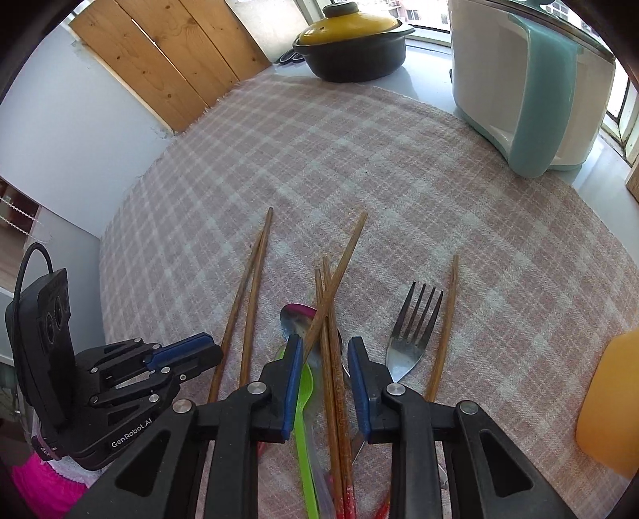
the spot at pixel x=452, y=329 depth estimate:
14 centimeters.
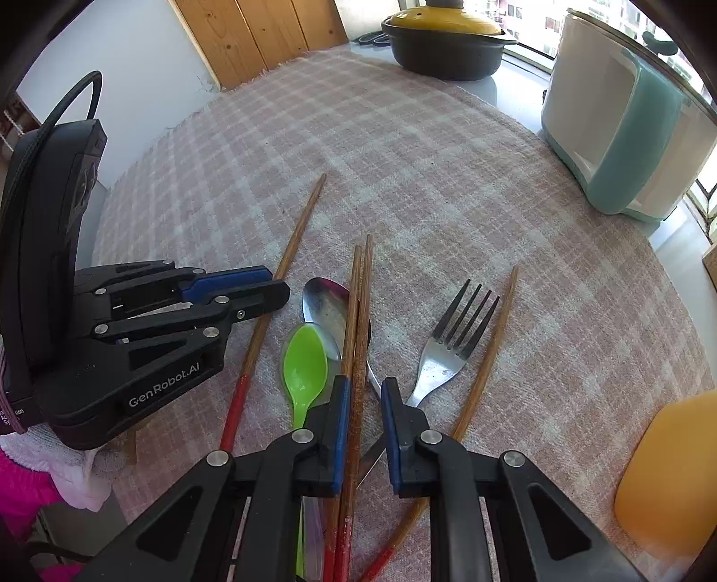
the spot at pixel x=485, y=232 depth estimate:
16 centimeters.
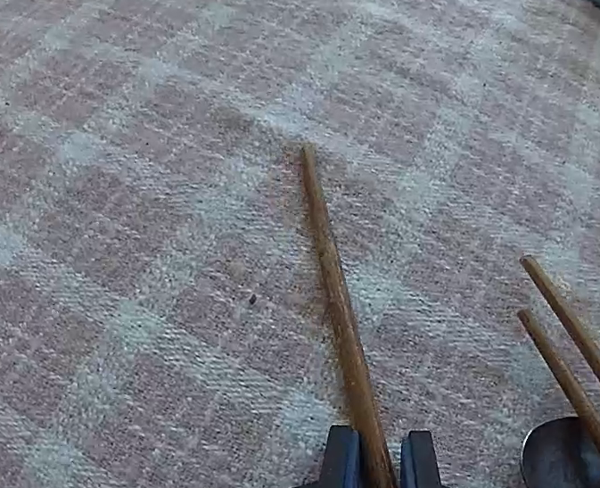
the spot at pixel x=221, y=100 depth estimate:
17 centimeters.
